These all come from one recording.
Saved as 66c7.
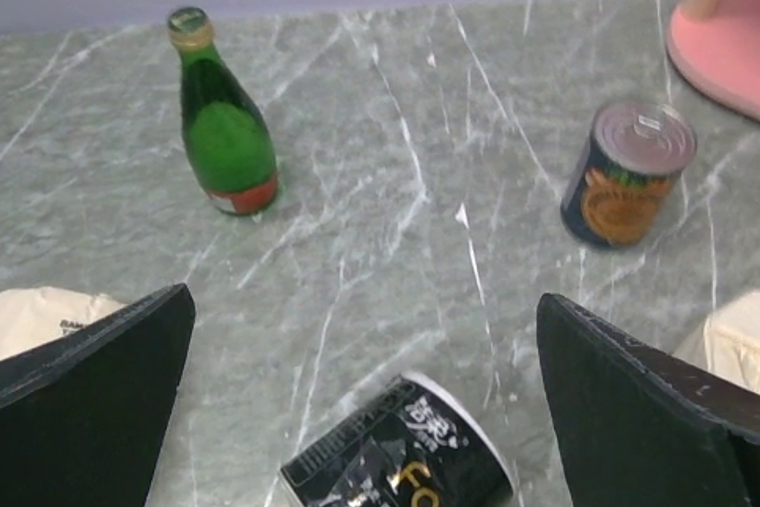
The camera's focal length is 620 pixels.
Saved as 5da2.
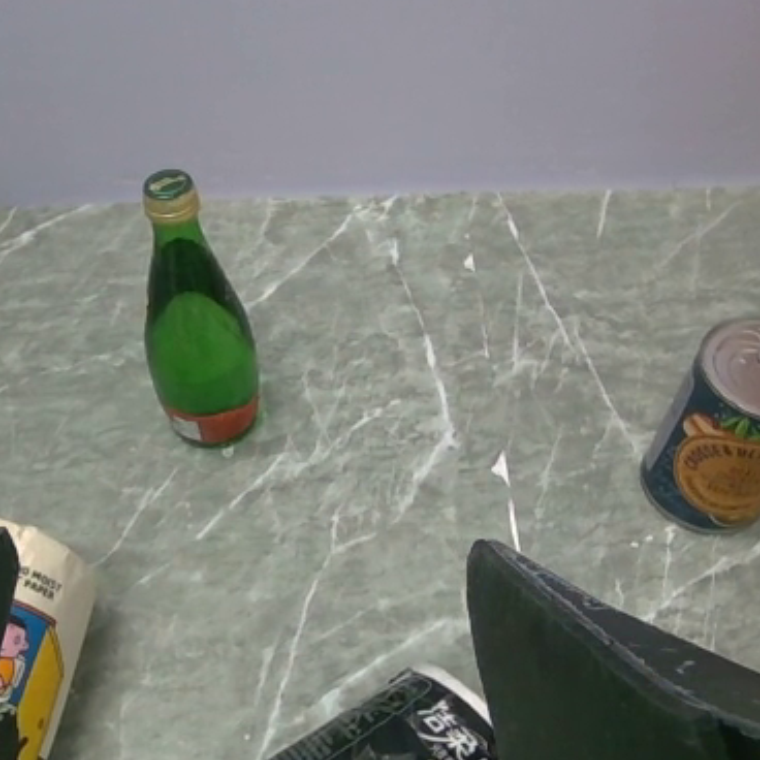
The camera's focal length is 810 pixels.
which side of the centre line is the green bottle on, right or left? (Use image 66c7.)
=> Left
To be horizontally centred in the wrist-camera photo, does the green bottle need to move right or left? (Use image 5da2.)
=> Right
